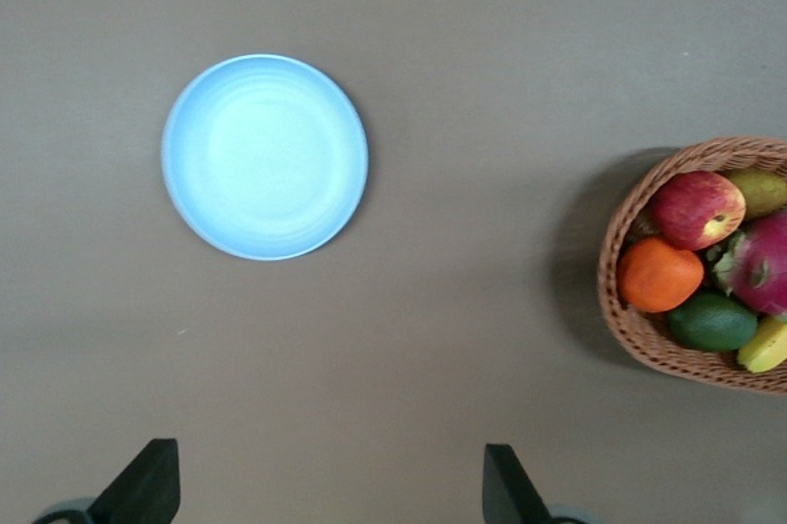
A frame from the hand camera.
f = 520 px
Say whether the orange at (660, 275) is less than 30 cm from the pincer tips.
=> nope
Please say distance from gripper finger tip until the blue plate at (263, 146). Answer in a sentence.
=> The distance from the fingertips to the blue plate at (263, 146) is 41.9 cm.
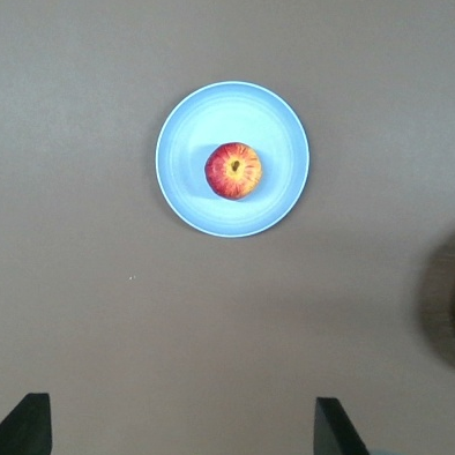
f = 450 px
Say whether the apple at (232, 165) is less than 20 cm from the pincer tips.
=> nope
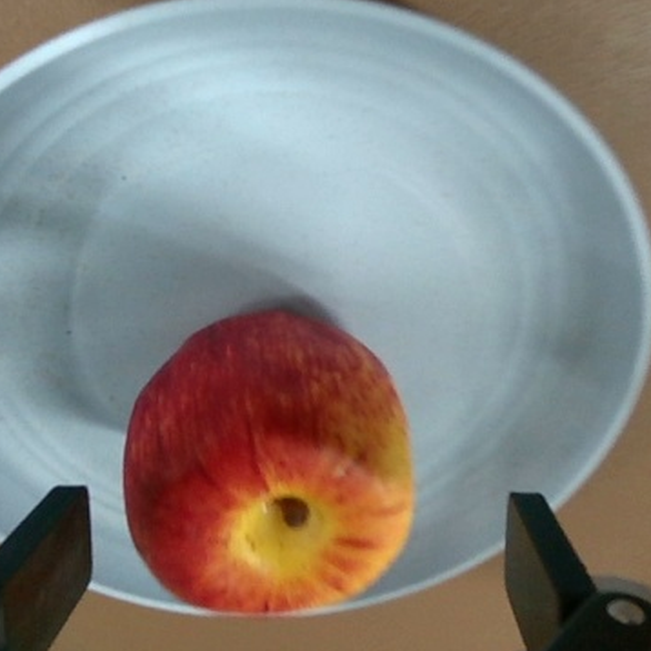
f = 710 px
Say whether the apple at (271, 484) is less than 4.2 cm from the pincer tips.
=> yep
